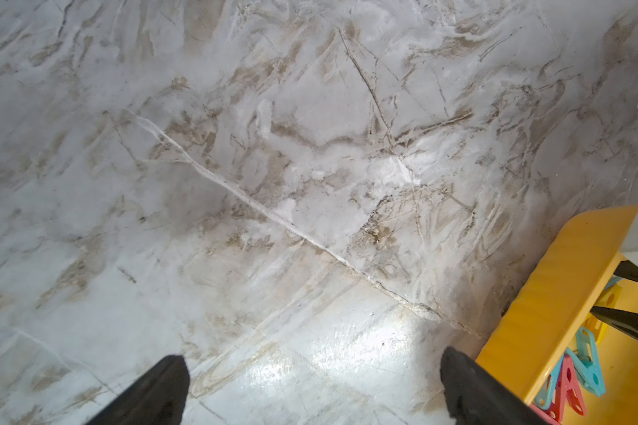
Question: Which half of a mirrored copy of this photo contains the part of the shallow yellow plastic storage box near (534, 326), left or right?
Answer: left

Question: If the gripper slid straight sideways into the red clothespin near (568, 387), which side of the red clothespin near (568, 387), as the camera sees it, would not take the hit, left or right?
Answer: right

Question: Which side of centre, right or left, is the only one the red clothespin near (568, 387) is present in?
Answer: right

